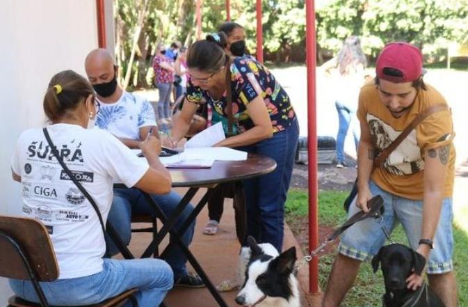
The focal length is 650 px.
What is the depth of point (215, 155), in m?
3.820
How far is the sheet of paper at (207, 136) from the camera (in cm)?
406.2
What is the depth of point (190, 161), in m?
3.543
